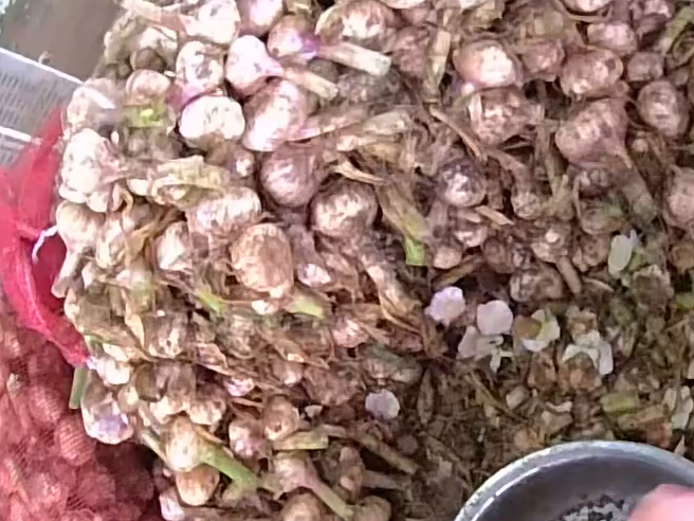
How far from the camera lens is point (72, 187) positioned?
1.635 ft

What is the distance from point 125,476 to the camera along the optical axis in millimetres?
759

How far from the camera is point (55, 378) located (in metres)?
0.768

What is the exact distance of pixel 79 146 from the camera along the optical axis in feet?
1.610

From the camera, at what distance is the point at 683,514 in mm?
351
